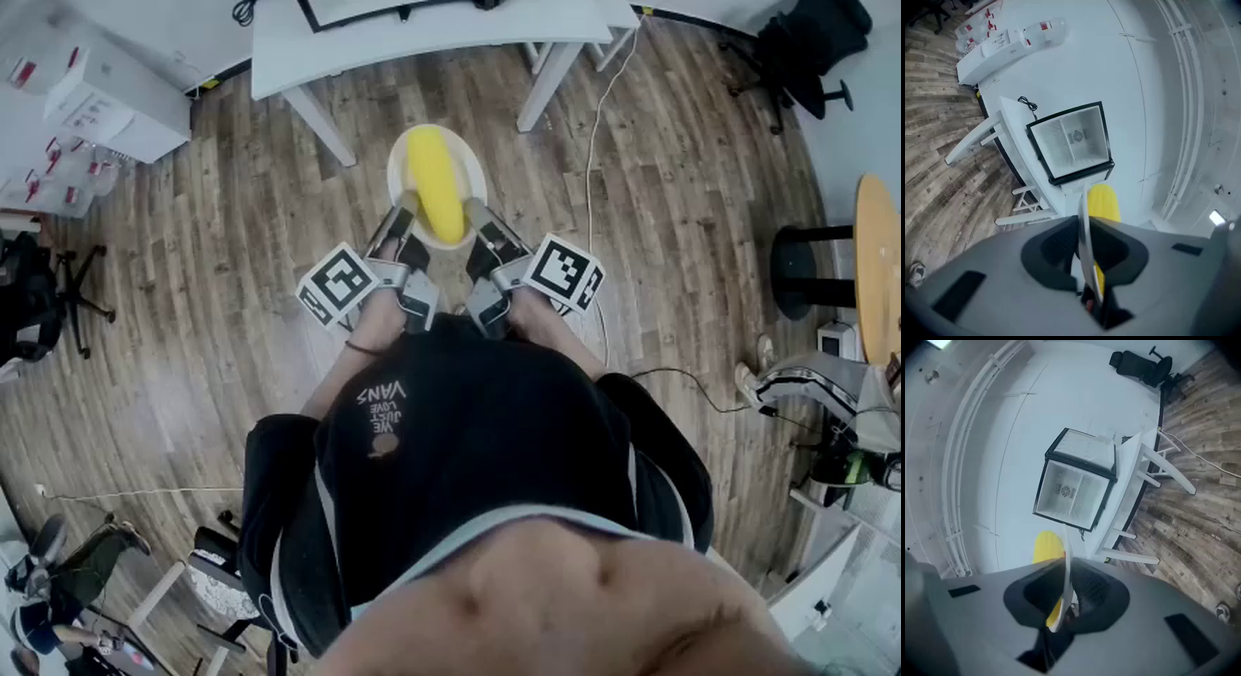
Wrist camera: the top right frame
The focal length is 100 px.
Q: Determine the distance from the surface at (1145, 213) to the surface at (1054, 182).
A. 991.7 centimeters B. 560.0 centimeters C. 178.6 centimeters D. 316.2 centimeters
A: D
Q: Give the depth of the surface at (1154, 168) relative to the camera.
A. 308.8 centimeters B. 161.5 centimeters C. 590.4 centimeters
A: B
Q: What's the range from the camera to the surface at (1054, 182)?
A. 273.0 centimeters B. 137.7 centimeters C. 540.9 centimeters D. 69.5 centimeters
A: D
Q: What depth would a depth sensor at the camera report for the surface at (1003, 170)?
A. 119.0 centimeters B. 203.5 centimeters C. 69.6 centimeters D. 40.7 centimeters
A: A
